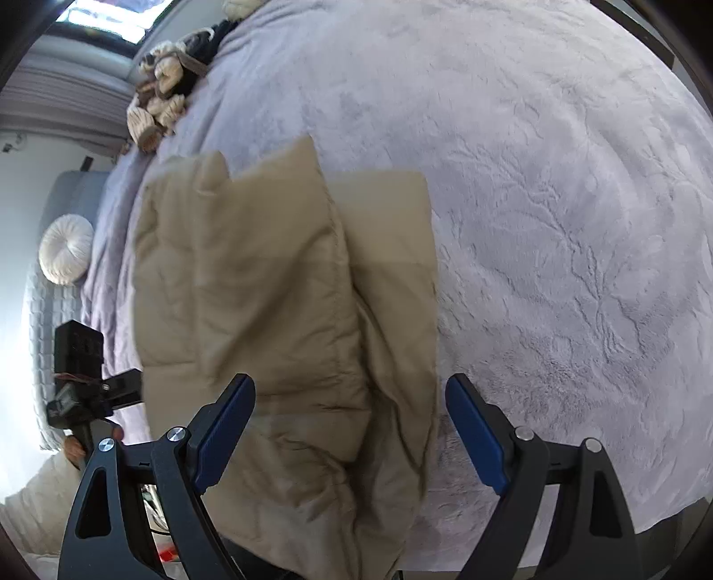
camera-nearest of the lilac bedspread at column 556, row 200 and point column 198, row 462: point column 198, row 462
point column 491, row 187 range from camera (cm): 15.0
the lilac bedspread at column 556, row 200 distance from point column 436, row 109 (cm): 11.9
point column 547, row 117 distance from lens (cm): 12.2
